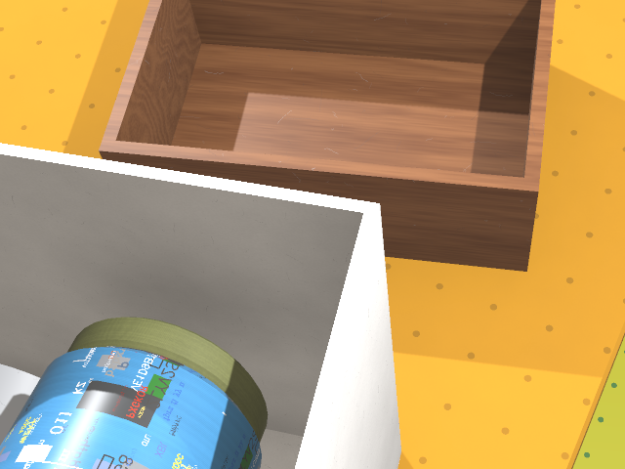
Which sits closer to the camera, the spot at (106,203) or the bin @ (354,109), in this frame?
=> spot at (106,203)
Pick the farther one: the spot at (176,347) or the spot at (19,364).
=> spot at (19,364)
camera to the spot at (285,374) distance pls
Give it in meters. Leave out the unit.
=> 0.459
Is it the case that the spot at (268,133) lies farther from the camera than the spot at (163,312)?
=> yes
